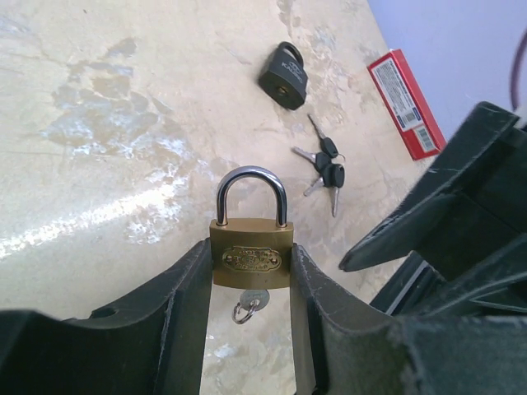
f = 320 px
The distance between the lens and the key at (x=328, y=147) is 40 cm.
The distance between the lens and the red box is 53 cm.
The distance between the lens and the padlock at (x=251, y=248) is 14 cm.
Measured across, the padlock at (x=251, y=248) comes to 4 cm.
